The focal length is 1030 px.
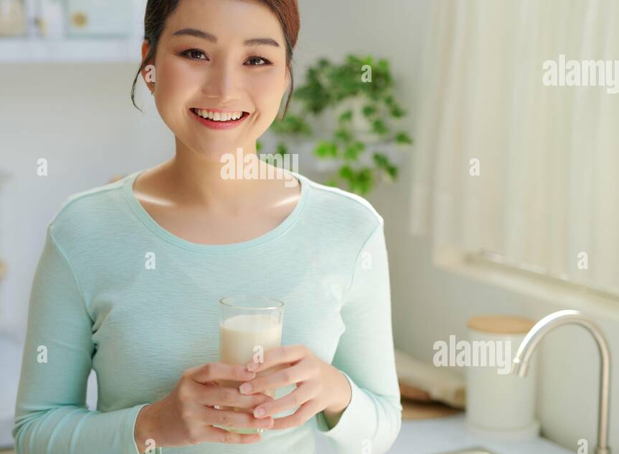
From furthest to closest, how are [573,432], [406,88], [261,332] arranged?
[406,88] > [573,432] > [261,332]

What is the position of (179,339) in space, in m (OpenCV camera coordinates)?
(-0.12, 0.11, 0.98)

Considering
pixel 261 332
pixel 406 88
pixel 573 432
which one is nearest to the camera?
pixel 261 332

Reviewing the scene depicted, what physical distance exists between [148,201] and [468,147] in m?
1.25

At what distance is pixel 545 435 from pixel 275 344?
1282mm

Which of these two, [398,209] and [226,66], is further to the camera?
[398,209]

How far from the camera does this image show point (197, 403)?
0.88 meters

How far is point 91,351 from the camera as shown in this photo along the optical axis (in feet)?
3.32

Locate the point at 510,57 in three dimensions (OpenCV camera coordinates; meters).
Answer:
(0.41, -0.34, 2.10)

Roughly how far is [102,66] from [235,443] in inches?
77.1

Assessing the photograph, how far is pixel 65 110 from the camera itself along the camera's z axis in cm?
268

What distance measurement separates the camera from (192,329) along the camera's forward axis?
0.98m

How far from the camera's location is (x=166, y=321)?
98cm

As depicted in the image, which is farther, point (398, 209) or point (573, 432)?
point (398, 209)

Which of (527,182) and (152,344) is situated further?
(527,182)

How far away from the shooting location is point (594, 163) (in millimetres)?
1903

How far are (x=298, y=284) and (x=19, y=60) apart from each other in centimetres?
158

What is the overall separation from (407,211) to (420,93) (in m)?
0.29

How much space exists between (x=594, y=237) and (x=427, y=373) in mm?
506

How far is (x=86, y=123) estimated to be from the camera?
2.71 metres

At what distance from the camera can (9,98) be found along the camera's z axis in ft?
8.52

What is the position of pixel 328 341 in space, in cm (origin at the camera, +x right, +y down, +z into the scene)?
(2, 11, 102)

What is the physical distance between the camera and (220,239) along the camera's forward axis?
1003 mm
